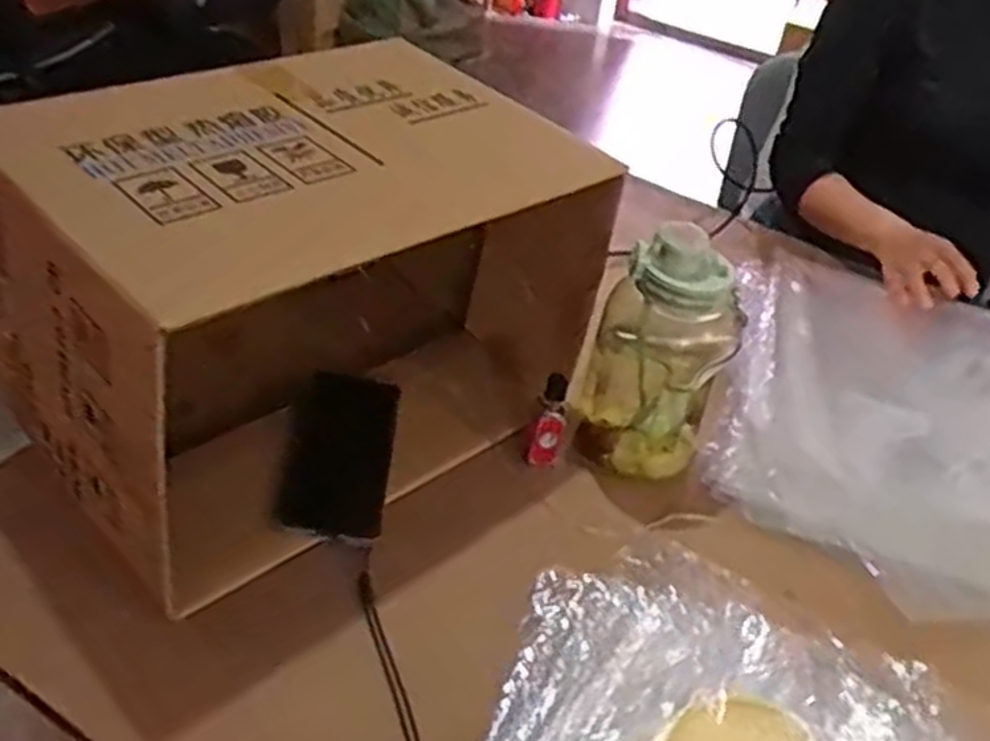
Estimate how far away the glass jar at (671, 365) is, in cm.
77.0
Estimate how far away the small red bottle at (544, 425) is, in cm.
77.8
